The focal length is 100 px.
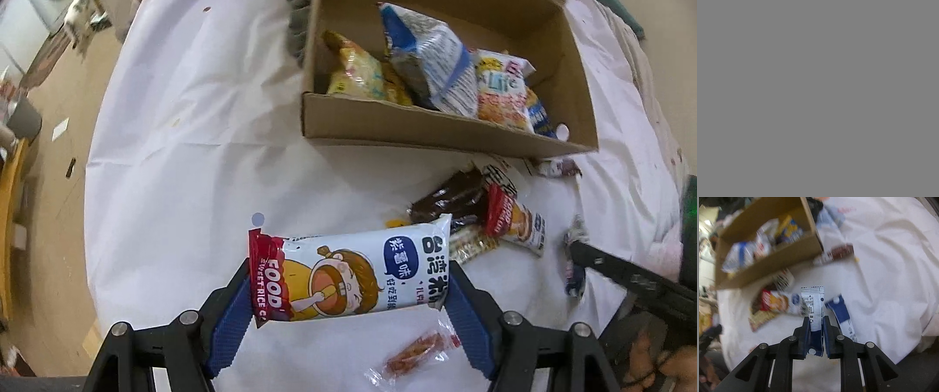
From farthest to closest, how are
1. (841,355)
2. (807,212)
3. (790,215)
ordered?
1. (790,215)
2. (807,212)
3. (841,355)

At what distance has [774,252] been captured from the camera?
0.371 ft

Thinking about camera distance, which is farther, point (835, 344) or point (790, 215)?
point (790, 215)

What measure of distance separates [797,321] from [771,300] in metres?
0.059

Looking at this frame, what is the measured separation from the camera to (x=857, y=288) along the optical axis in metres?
0.146

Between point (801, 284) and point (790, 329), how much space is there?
0.278 feet

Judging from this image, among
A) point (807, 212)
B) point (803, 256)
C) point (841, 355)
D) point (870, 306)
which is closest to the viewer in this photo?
point (841, 355)

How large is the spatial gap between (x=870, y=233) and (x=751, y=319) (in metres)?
0.332

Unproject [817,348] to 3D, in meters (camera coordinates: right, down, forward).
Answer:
(-0.001, 0.064, 0.103)

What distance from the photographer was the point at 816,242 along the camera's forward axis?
0.402 ft

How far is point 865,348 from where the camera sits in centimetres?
6.4

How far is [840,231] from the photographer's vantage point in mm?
182

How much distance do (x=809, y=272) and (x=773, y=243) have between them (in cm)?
9.8

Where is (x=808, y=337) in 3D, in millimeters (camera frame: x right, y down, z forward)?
(-10, 40, 86)

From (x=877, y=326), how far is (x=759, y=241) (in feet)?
0.818

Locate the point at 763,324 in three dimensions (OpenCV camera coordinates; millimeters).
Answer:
(-120, 66, 180)

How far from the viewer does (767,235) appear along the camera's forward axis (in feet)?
0.467

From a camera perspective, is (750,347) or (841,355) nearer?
(841,355)

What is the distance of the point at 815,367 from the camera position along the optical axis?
0.133 metres

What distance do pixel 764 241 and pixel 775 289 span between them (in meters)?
0.099

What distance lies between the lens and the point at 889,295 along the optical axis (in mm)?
127

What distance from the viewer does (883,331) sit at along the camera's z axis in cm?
11.9

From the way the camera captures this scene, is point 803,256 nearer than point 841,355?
No
